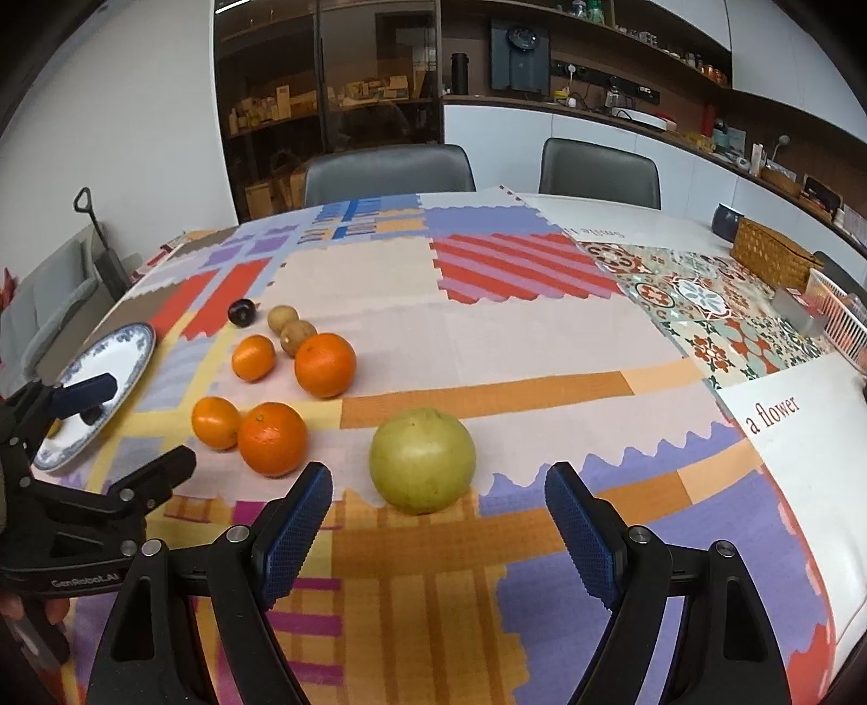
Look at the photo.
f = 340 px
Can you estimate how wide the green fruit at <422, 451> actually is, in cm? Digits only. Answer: 4.6
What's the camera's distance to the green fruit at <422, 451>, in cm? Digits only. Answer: 13.2
